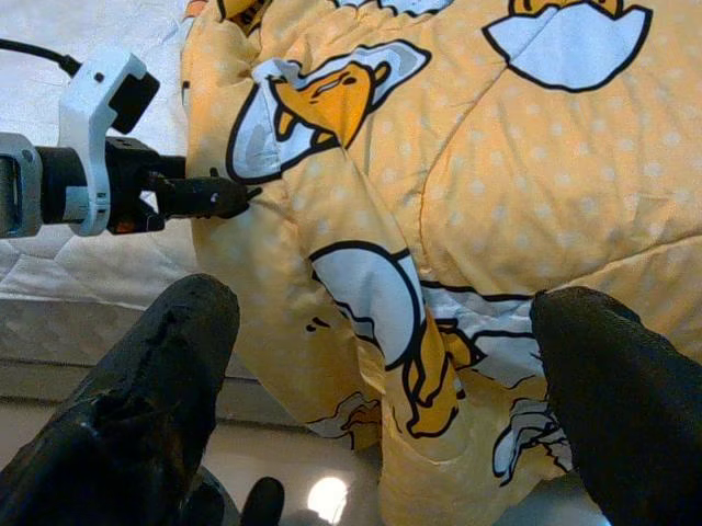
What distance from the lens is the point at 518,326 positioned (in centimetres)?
35.7

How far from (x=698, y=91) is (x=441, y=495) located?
16.13 inches

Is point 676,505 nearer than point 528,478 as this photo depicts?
Yes

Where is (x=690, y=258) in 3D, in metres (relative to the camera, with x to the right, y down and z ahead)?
(0.234, -0.001, 0.302)

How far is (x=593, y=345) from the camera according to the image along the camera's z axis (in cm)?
7.9

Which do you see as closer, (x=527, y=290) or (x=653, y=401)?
(x=653, y=401)

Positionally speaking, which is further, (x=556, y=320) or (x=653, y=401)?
(x=556, y=320)

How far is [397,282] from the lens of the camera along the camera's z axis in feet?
1.09

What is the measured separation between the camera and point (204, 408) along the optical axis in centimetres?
7.6

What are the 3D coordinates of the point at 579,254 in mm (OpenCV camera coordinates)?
(166, -3, 319)

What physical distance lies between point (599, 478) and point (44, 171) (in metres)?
0.30

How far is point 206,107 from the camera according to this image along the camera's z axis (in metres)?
0.34

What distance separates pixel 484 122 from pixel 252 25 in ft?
0.87

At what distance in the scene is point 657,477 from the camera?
64mm

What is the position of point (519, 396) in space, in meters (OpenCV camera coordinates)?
(0.170, 0.138, 0.444)

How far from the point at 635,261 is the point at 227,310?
0.31 m

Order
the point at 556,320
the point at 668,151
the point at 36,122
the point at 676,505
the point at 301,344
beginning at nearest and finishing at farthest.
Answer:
the point at 676,505 < the point at 556,320 < the point at 668,151 < the point at 301,344 < the point at 36,122

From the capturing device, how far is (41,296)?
533 mm

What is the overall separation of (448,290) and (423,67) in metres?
0.20

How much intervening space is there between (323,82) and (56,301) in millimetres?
424

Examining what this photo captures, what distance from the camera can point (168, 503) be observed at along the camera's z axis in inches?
2.48

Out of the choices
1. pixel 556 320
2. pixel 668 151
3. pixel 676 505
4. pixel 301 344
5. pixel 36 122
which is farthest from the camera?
pixel 36 122

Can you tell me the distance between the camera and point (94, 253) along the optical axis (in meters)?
0.47
